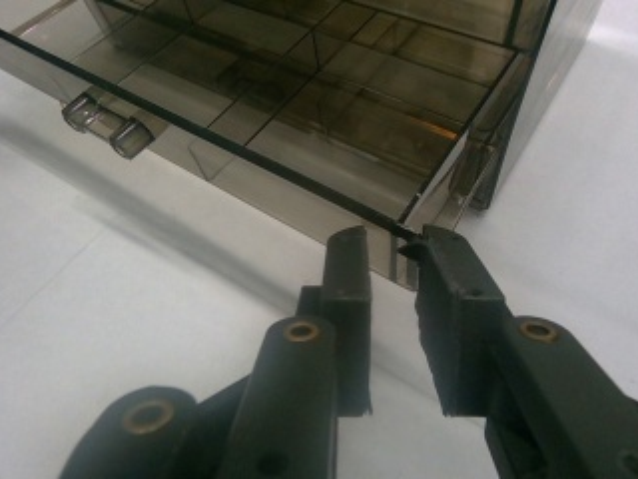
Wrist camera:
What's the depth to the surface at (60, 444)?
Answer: The surface at (60, 444) lies at roughly 15.0cm from the camera.
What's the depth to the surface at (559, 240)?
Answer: The surface at (559, 240) lies at roughly 16.1cm from the camera.
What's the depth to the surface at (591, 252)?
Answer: The surface at (591, 252) lies at roughly 15.6cm from the camera.
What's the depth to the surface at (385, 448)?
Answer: The surface at (385, 448) lies at roughly 13.4cm from the camera.
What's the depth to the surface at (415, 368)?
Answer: The surface at (415, 368) lies at roughly 14.5cm from the camera.
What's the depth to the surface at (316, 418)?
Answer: The surface at (316, 418) lies at roughly 5.2cm from the camera.
